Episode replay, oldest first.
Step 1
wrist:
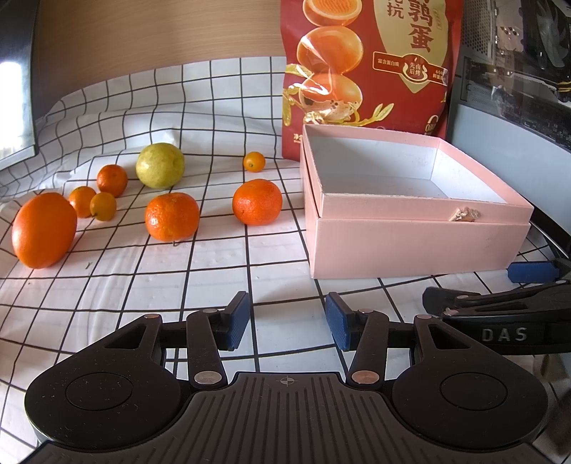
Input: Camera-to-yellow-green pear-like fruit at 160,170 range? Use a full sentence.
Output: The distance from the camera to the yellow-green pear-like fruit at 160,170 is 29.1 cm.
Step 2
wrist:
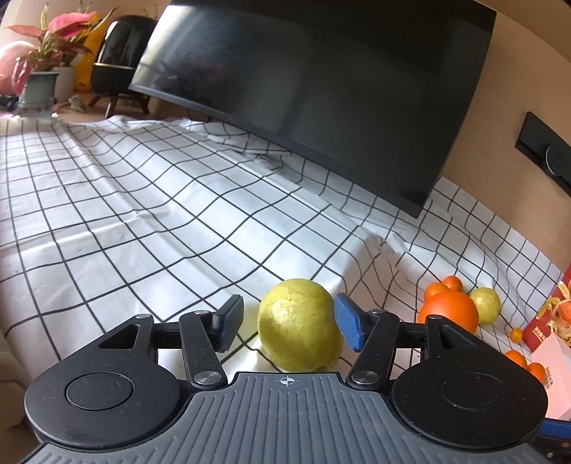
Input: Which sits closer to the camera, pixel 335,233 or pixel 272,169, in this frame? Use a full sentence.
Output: Of pixel 335,233 and pixel 272,169, the camera is closer to pixel 335,233.
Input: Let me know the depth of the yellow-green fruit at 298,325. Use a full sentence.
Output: The distance between the lens and the yellow-green fruit at 298,325 is 13.8 cm.
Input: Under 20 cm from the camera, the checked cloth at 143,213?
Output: No.
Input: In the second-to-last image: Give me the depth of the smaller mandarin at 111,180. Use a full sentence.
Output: The picture puts the smaller mandarin at 111,180 at a depth of 28.9 cm.
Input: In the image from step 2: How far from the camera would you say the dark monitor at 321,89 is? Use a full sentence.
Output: The picture puts the dark monitor at 321,89 at a depth of 37.7 cm.
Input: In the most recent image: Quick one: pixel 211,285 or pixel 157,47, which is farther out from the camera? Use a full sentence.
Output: Between pixel 211,285 and pixel 157,47, the one that lies farther from the camera is pixel 157,47.
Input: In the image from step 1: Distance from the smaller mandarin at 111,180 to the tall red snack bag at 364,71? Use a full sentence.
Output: The direct distance between the tall red snack bag at 364,71 and the smaller mandarin at 111,180 works out to 35.7 cm.
